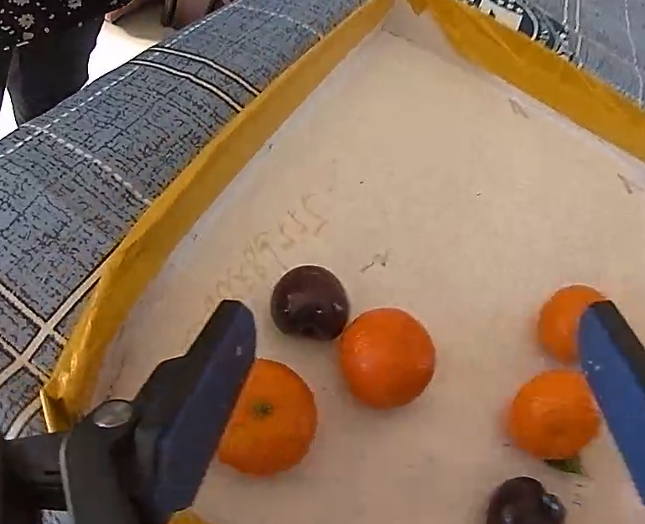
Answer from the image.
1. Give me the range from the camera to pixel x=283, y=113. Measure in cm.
23.3
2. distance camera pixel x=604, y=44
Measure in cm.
41.0
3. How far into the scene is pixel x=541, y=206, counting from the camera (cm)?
26.6
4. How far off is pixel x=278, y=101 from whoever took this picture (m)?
0.217
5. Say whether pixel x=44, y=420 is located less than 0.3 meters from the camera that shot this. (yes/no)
yes
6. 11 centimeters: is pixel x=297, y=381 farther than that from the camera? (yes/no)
yes
